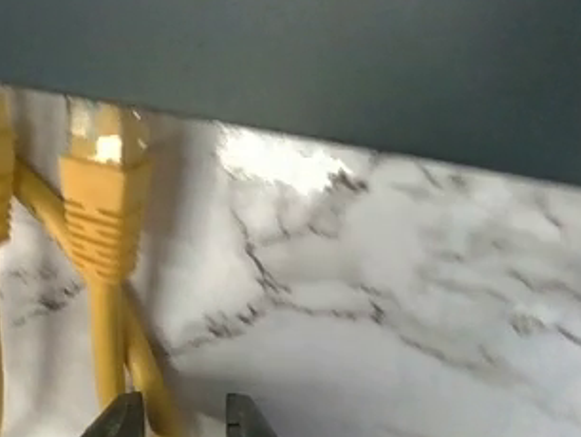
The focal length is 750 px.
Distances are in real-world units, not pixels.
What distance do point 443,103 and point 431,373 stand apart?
56mm

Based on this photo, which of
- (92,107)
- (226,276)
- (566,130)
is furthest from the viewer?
(226,276)

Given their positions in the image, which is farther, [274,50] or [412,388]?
[412,388]

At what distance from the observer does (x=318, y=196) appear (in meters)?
0.129

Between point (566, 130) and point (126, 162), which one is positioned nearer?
point (566, 130)

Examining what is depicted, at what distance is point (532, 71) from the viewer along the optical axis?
0.089m

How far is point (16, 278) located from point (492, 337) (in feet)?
0.326

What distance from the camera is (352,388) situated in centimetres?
13.8

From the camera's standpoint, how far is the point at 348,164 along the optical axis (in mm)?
125

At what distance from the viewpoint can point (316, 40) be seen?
95 mm

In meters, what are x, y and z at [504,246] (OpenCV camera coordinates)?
(0.033, 0.005, 0.121)

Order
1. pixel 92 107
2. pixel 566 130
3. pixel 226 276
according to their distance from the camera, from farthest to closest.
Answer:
pixel 226 276 → pixel 92 107 → pixel 566 130

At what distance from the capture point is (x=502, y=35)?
8.8 cm

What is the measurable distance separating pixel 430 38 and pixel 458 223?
3.9 centimetres

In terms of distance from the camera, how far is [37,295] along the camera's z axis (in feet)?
0.517

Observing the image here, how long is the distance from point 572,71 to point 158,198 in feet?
0.252

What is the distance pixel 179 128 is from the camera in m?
0.133

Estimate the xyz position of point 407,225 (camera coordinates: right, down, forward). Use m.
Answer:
(0.019, 0.001, 0.125)

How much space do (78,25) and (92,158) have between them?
0.077 feet

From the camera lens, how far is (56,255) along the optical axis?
152 mm

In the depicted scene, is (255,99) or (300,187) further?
(300,187)

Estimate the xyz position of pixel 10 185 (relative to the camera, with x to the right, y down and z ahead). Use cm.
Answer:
(-5.2, -0.6, 13.7)

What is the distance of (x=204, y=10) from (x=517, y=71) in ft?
0.128
